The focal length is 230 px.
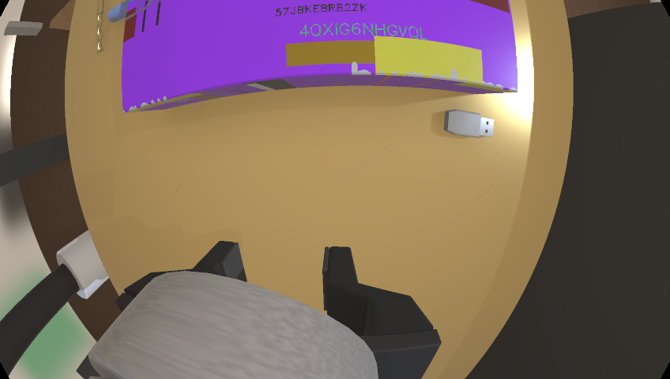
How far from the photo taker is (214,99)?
4.96 inches

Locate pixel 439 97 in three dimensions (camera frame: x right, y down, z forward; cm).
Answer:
(6.3, -5.6, 12.5)

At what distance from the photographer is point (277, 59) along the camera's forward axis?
0.082m

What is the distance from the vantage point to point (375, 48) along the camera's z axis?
0.264 feet

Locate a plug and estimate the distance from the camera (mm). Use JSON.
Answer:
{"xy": [468, 124], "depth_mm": 122}

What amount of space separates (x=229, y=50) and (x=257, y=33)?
0.045 feet

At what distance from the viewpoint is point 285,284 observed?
6.70 inches

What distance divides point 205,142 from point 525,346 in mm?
763

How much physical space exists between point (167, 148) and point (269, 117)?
8.1 cm

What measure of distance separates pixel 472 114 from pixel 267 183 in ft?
0.441

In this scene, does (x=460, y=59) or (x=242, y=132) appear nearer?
(x=460, y=59)

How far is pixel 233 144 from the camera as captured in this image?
13.6 centimetres

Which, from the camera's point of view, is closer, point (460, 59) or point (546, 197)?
point (460, 59)

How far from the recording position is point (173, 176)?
0.143 metres

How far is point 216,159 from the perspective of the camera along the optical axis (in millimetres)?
139

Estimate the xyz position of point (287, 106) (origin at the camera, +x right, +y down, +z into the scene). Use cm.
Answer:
(-2.7, -4.8, 12.8)

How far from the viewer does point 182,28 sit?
0.075m

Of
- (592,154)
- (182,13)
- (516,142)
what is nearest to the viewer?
(182,13)
